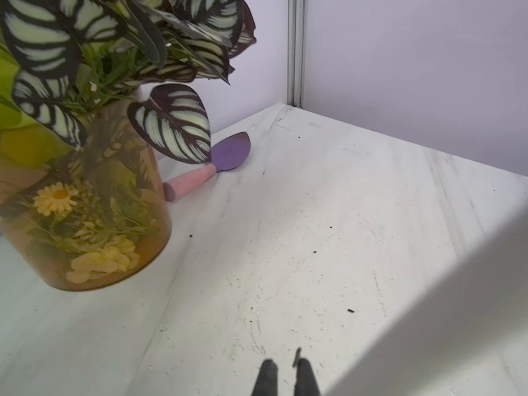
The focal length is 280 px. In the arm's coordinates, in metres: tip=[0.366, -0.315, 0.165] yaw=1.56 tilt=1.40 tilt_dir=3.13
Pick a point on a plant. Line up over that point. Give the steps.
Plant: at (65, 31)
Going straight down, the gripper lands: below the image
Offset right in the image ≈ -0.106 m
Offset up in the image ≈ 0.113 m
Image right, in the arm's axes = (cos(yaw), sin(yaw)) = (cos(1.56), sin(1.56)) = (0.011, 1.000)
Image up, in the arm's axes = (-sin(yaw), cos(yaw)) = (-1.000, 0.011)
Move = offset right · image right + offset up · image up = -0.106 · (0.011, 1.000) + 0.113 · (-1.000, 0.011) = (-0.114, -0.105) m
Target = tip + move = (0.366, -0.315) + (-0.114, -0.105) = (0.252, -0.420) m
Distance to move = √((-0.114)² + (-0.105)²) = 0.155 m
Lined up to begin with (within 0.02 m)? 0.155 ≥ 0.02, so no
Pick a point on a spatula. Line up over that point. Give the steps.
Spatula: at (229, 151)
Going straight down, the gripper lands: below the image
Offset right in the image ≈ -0.099 m
Offset up in the image ≈ 0.407 m
Image right, in the arm's axes = (cos(yaw), sin(yaw)) = (cos(1.56), sin(1.56)) = (0.011, 1.000)
Image up, in the arm's axes = (-sin(yaw), cos(yaw)) = (-1.000, 0.011)
Move = offset right · image right + offset up · image up = -0.099 · (0.011, 1.000) + 0.407 · (-1.000, 0.011) = (-0.408, -0.095) m
Target = tip + move = (0.366, -0.315) + (-0.408, -0.095) = (-0.042, -0.410) m
Distance to move = √((-0.408)² + (-0.095)²) = 0.419 m
Lined up to begin with (within 0.02 m)? 0.419 ≥ 0.02, so no
